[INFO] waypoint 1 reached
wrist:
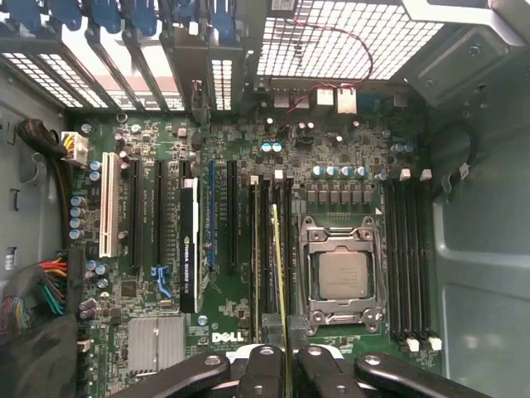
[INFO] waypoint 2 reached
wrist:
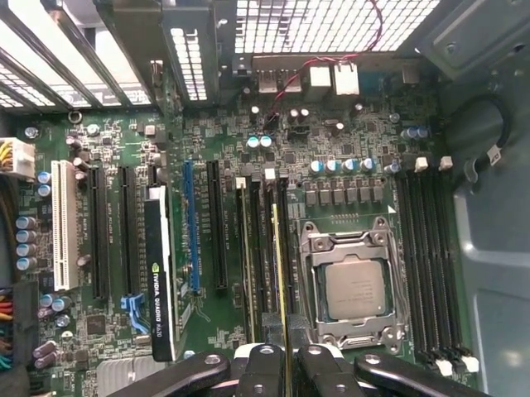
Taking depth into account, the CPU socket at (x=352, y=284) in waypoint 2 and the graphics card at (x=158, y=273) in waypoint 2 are 14.0 cm apart.
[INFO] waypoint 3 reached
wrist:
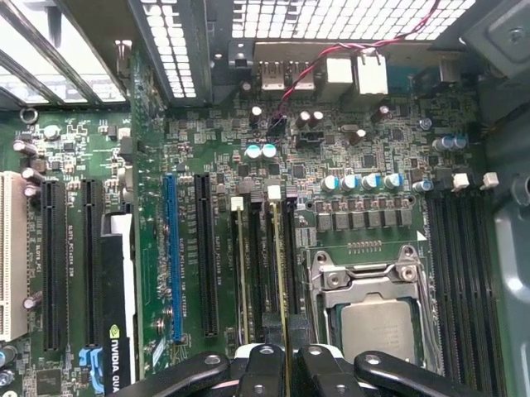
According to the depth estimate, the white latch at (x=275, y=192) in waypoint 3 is 17.9 cm from the camera.
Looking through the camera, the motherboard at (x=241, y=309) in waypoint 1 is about 28.2 cm away.
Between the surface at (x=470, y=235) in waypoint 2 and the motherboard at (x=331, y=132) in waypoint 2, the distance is 13.3 cm.
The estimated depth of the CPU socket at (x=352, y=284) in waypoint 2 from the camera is 23.7 cm.
